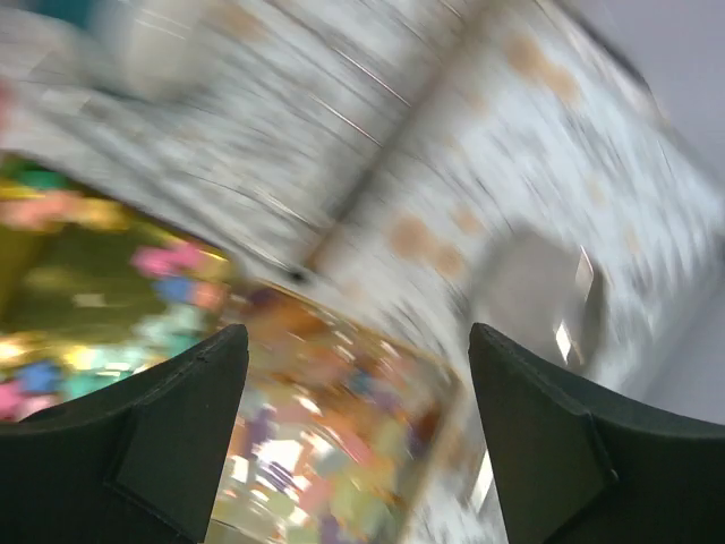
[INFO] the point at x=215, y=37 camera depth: 34.8 centimetres
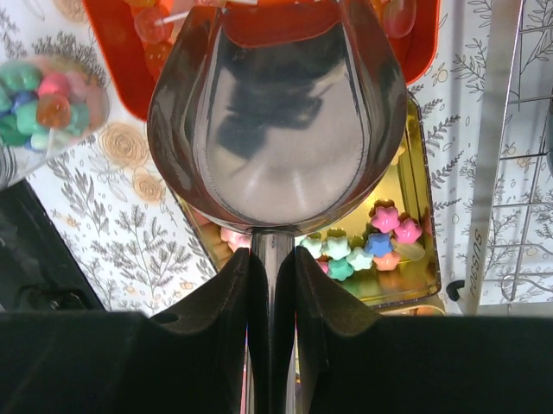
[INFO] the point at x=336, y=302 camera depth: 8.5 centimetres
